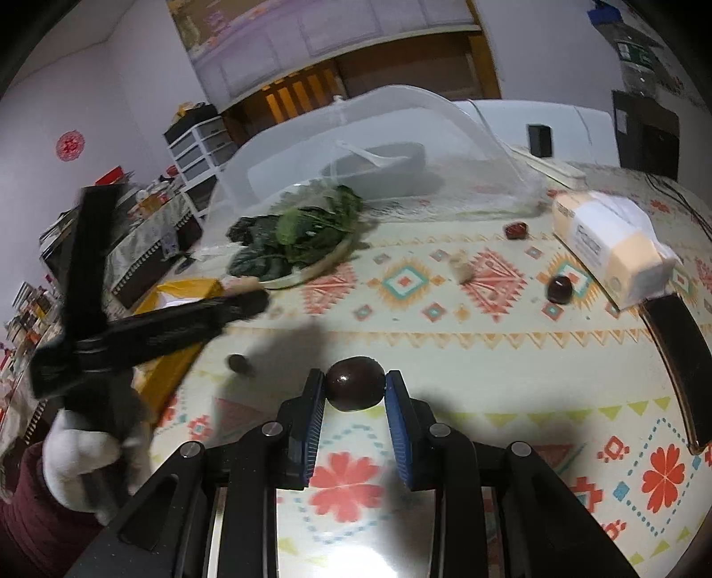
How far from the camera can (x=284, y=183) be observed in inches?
21.70

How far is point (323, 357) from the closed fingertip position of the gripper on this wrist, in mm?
121

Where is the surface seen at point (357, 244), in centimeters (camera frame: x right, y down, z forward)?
(0.9, -8.6, 37.1)

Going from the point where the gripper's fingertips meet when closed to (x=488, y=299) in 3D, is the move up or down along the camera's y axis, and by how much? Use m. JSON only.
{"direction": "up", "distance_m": 0.044}

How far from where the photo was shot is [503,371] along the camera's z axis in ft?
0.58

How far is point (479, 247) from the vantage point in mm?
287

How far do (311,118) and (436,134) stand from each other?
25.2 centimetres

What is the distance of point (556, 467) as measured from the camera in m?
0.11

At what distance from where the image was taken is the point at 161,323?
0.10m

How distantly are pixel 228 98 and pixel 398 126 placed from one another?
1410 millimetres

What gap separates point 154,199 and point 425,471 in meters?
1.86

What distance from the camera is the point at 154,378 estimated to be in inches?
9.82

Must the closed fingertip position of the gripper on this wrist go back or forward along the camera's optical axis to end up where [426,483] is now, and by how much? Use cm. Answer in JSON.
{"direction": "back", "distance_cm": 6.7}

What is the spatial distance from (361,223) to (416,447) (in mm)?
386

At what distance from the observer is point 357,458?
0.17 meters

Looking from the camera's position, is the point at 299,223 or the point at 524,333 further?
the point at 299,223

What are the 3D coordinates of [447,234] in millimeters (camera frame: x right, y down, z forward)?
(122, -93, 325)

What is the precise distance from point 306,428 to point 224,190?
1.945ft

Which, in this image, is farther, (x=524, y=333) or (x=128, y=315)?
(x=128, y=315)

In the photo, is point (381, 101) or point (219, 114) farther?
point (219, 114)

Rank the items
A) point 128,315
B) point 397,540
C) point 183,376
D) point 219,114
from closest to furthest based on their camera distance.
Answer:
1. point 397,540
2. point 183,376
3. point 128,315
4. point 219,114

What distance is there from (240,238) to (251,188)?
208mm

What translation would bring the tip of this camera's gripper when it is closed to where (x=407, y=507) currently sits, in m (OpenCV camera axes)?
(0.034, 0.088, 0.005)

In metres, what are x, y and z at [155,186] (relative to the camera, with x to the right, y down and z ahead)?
(-1.286, -0.797, 1.323)

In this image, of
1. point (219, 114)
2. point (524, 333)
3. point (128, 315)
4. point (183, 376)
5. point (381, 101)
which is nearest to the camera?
point (524, 333)

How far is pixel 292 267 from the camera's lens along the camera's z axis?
355 millimetres

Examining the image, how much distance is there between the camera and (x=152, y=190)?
1.29 m
